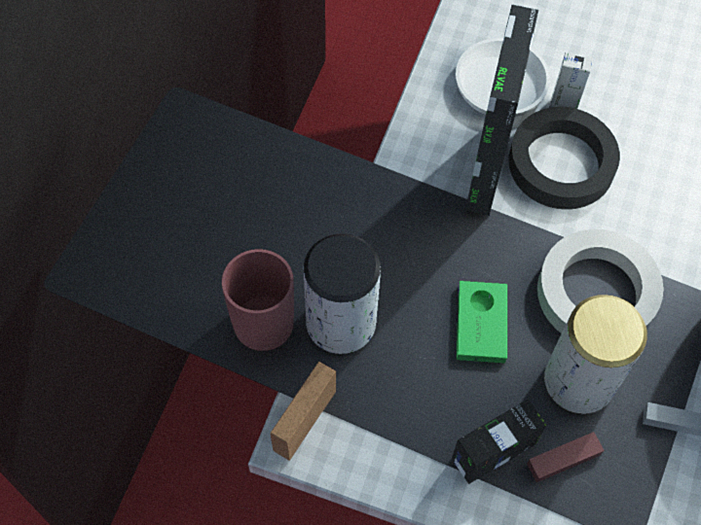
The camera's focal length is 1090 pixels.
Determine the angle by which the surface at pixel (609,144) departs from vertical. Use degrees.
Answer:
90 deg
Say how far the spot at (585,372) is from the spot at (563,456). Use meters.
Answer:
0.094 metres
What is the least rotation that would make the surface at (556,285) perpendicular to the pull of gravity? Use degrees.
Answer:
0 deg
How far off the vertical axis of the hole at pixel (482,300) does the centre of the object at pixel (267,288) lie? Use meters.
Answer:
0.209 metres
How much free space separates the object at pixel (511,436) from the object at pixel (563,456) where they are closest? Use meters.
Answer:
0.010 metres
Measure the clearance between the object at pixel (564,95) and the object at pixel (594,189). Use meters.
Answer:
0.005 metres
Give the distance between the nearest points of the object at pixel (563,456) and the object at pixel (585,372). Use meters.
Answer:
0.020 metres
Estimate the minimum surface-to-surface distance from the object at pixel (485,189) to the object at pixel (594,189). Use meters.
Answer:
0.006 metres
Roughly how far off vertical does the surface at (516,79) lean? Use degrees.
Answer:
90 deg
